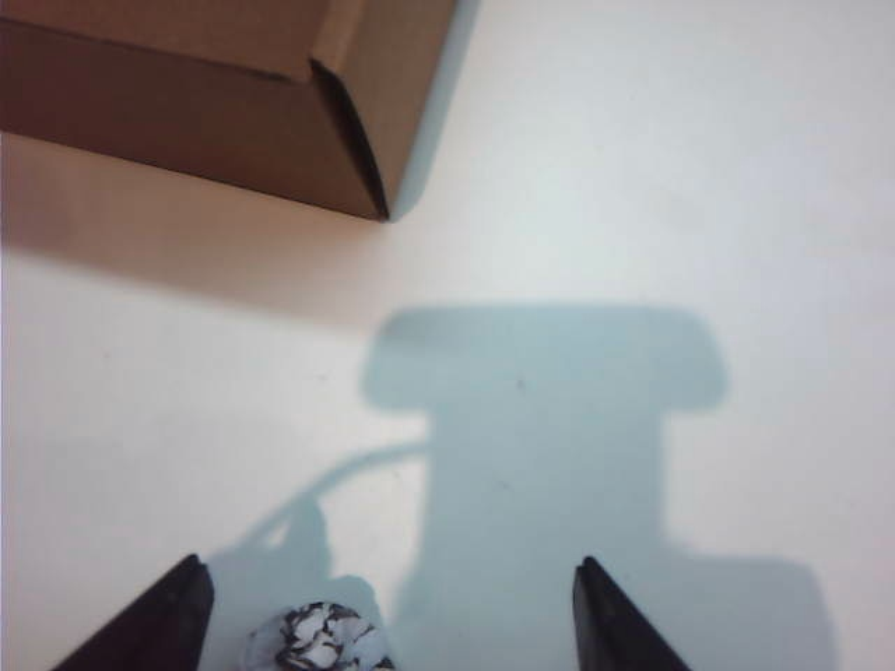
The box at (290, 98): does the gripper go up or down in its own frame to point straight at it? up
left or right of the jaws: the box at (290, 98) left
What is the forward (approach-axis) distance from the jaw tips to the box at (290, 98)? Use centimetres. about 4.8 centimetres
